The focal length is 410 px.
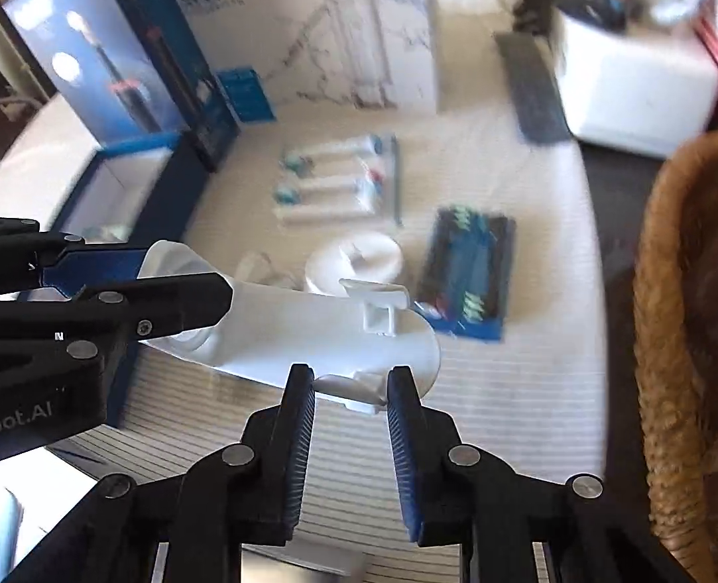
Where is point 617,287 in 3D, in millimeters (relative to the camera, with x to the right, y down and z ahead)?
(157, -1, 212)

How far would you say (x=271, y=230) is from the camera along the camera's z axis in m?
0.281

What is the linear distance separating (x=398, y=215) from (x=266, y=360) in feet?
0.525

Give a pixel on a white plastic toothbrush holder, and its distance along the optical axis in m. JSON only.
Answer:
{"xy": [298, 336], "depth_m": 0.140}

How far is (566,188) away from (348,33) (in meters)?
0.194

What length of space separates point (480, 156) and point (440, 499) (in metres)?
0.263

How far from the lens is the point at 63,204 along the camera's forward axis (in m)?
0.264

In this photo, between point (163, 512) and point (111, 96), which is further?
point (111, 96)

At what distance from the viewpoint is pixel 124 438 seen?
219 mm

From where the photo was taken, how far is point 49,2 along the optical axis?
16.5cm

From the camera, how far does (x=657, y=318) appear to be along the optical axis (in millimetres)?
124

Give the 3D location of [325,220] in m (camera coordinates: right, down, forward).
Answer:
(-0.023, -0.049, 0.277)

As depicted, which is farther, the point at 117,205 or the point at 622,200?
the point at 117,205

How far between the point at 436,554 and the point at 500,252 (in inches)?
6.79

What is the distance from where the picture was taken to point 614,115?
233 millimetres

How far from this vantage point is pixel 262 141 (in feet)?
1.098

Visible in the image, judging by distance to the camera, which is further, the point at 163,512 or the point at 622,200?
the point at 622,200

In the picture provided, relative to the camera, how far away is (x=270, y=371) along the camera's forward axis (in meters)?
0.138
